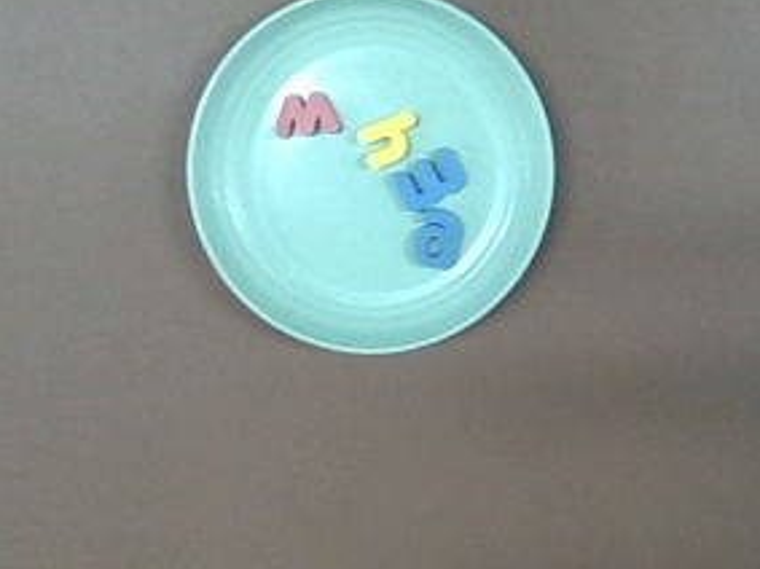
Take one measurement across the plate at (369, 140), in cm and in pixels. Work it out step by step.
Actual size ≈ 20.0 cm
Edge pixels: (189, 170), (554, 170)
Size in pixels = 554 - 189 = 365 px
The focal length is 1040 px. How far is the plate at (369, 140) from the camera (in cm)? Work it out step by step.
Distance = focal length · actual size / size in pixels = 1040 · 20.0 / 365 = 57.0 cm
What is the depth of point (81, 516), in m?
0.629
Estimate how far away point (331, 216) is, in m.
0.592
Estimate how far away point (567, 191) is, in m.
0.594
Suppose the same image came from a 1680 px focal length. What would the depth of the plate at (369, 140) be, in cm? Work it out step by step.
Distance = focal length · actual size / size in pixels = 1680 · 20.0 / 365 = 92.1 cm
